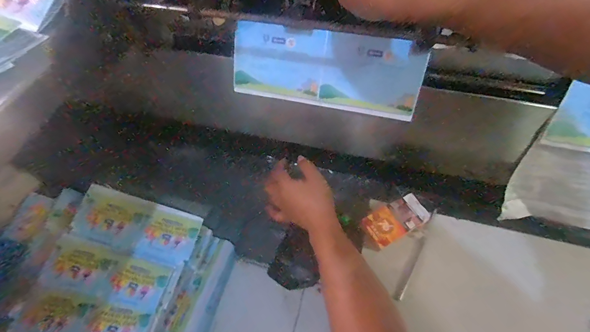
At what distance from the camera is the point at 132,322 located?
0.680 meters

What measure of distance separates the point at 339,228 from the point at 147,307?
574 millimetres

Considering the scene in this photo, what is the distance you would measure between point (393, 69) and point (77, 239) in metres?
0.874

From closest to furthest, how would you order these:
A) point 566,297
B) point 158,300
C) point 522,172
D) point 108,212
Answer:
point 566,297 → point 522,172 → point 158,300 → point 108,212

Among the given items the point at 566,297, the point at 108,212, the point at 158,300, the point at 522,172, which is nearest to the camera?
the point at 566,297

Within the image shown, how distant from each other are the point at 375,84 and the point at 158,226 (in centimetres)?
66.1

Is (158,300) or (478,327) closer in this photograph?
(478,327)

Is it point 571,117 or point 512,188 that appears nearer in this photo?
point 571,117

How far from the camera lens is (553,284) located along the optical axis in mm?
406

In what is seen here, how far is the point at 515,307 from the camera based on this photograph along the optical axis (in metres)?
0.404

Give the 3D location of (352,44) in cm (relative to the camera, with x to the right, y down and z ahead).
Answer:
(8.9, -18.6, 43.5)

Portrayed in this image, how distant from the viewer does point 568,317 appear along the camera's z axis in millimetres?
385

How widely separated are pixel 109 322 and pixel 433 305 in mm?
722

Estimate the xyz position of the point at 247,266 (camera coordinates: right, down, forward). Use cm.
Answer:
(-17.1, 35.9, 101.1)

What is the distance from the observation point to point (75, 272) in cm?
72.1

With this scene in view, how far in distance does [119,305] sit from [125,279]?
0.061m

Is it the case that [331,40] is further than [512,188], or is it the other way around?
[512,188]

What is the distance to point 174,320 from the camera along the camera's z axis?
0.831 meters

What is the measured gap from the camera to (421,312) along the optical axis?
1.342 ft

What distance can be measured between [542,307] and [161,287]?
0.762 meters

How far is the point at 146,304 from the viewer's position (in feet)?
2.290

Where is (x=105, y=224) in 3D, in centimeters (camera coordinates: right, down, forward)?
(-51.6, 15.9, 77.0)

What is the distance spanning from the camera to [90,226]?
773 millimetres
